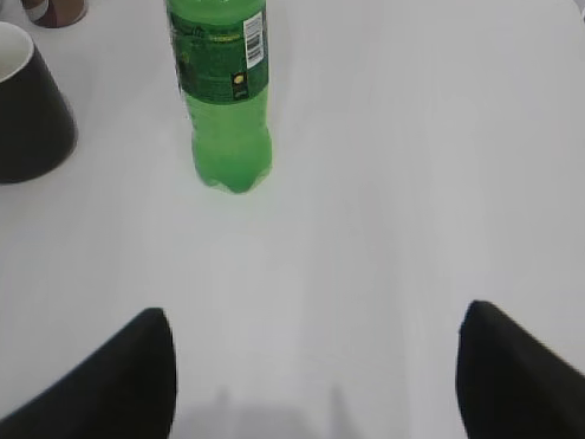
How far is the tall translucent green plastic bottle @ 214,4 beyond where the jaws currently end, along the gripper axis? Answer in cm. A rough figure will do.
24 cm
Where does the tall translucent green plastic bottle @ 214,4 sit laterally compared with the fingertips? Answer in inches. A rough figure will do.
left by 2 in
